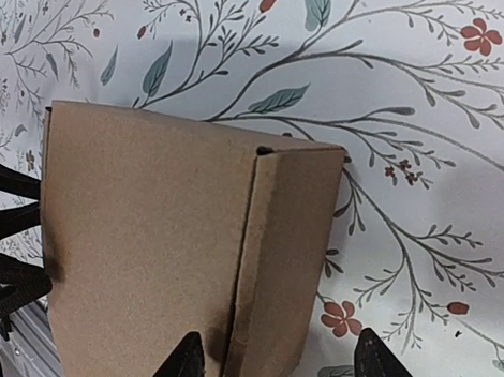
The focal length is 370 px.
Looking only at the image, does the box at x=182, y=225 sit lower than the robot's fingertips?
No.

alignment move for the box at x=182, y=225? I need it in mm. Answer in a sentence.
Move 26 mm to the left and 29 mm up.

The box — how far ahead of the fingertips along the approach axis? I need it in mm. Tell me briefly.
About 19 mm, forward only.

